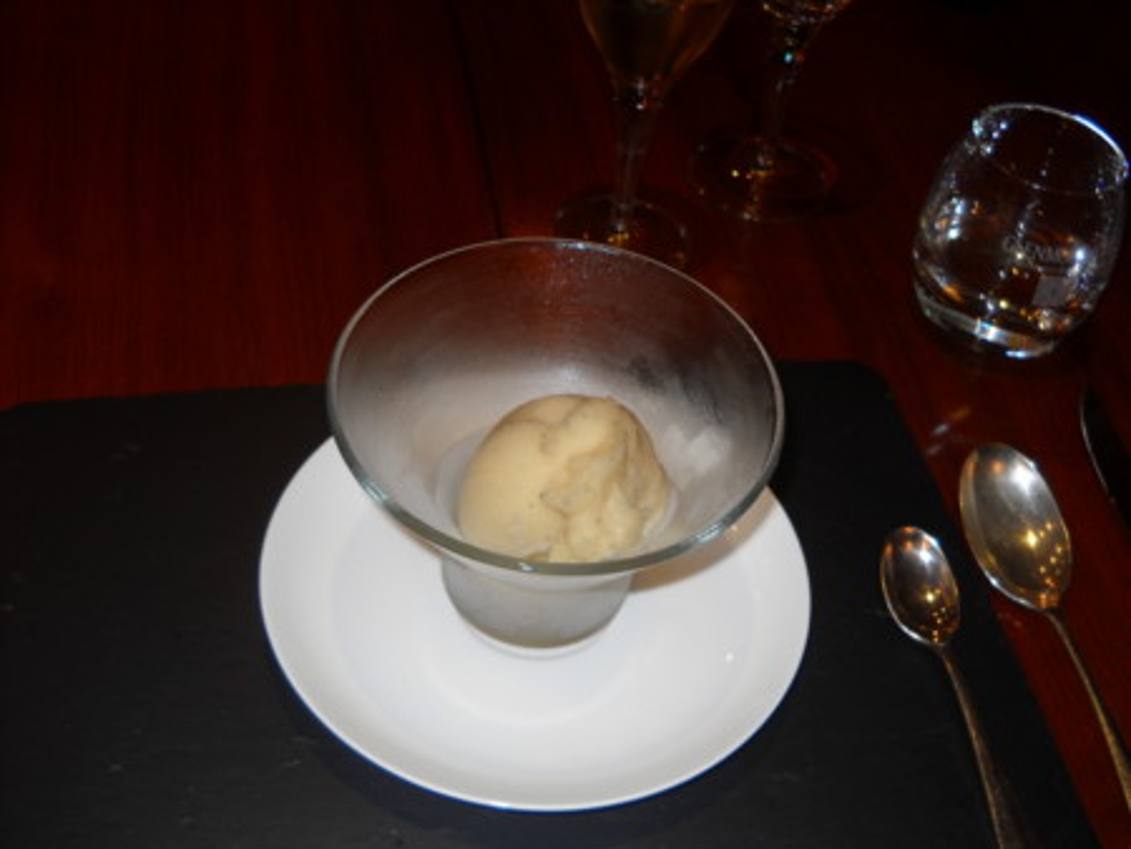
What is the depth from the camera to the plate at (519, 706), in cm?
47.8
